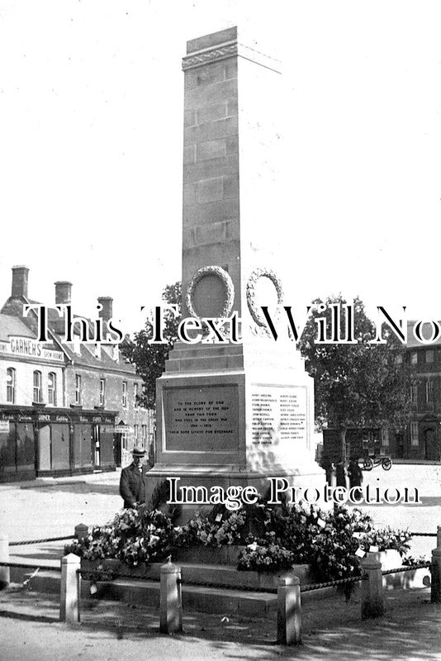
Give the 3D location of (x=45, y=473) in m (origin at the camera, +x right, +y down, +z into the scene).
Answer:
(-9.16, 7.51, 48.50)

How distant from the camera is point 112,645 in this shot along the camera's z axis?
895 cm

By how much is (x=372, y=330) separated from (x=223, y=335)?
32.8m

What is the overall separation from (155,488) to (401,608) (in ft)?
12.4

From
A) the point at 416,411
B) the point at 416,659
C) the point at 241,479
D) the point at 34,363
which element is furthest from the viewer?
the point at 416,411

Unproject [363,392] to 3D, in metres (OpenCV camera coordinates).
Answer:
(6.83, 2.97, 44.06)

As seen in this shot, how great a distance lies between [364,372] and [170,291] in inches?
441

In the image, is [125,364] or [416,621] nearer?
[416,621]

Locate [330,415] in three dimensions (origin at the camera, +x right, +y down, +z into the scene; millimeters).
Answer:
(5315, 4081, 44594)

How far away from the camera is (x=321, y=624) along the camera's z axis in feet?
32.4

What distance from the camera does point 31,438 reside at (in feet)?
156

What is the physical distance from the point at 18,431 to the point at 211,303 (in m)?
35.3

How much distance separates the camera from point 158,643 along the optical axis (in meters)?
9.02

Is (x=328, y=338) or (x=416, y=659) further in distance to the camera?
(x=328, y=338)

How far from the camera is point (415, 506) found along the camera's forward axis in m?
26.6

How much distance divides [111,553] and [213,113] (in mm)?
6274

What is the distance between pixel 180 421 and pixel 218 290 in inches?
75.4

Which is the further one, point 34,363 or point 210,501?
point 34,363

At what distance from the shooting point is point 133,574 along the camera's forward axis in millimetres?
11773

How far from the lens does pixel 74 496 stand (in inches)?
1319

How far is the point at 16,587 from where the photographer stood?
41.2ft

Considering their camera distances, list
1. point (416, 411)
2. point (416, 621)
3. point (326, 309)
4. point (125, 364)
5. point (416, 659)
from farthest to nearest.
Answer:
point (416, 411), point (125, 364), point (326, 309), point (416, 621), point (416, 659)

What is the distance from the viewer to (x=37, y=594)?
1210cm
